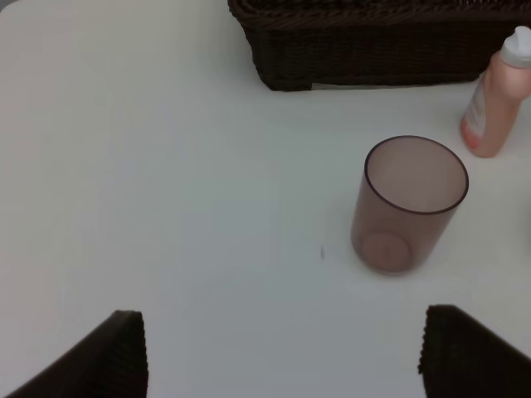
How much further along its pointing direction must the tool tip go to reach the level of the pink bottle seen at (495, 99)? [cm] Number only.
32.7

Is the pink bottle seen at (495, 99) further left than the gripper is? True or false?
false

